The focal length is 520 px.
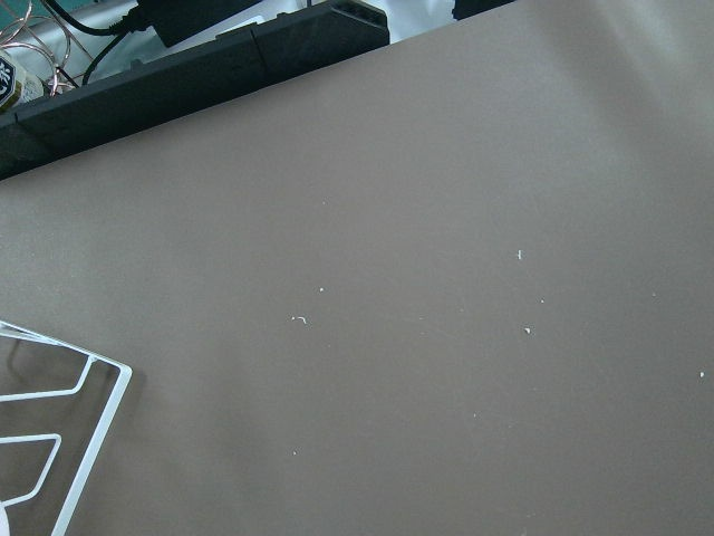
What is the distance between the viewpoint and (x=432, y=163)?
15.83 inches

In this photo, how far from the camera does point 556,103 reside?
409mm

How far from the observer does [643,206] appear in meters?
0.383

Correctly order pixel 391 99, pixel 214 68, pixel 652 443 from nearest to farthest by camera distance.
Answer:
pixel 652 443, pixel 214 68, pixel 391 99

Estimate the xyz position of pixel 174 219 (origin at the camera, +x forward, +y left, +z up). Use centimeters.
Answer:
(40.3, 14.2, 4.0)

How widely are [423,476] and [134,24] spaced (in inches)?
20.08

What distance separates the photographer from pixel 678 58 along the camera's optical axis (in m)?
0.413

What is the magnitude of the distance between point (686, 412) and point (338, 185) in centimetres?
29.0

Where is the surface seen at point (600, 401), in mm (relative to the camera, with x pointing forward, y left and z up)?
(350, -164, -88)

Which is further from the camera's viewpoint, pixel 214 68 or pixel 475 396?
pixel 214 68

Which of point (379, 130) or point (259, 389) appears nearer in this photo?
point (259, 389)

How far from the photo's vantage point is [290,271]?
38.6 centimetres

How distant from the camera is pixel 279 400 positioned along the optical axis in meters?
0.363

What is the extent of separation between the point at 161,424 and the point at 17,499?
10.5cm

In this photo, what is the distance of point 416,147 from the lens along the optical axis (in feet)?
1.333

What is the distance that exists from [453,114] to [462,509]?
28.9cm

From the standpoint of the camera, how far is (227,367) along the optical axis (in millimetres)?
371

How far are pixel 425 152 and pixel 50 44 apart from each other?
16.95 inches

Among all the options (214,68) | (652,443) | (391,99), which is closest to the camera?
(652,443)

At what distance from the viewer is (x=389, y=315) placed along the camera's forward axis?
37.4 centimetres

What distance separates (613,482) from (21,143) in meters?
0.487

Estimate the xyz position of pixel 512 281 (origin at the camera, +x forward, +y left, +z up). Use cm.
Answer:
(37.5, -11.2, -0.8)

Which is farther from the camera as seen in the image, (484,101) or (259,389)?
(484,101)
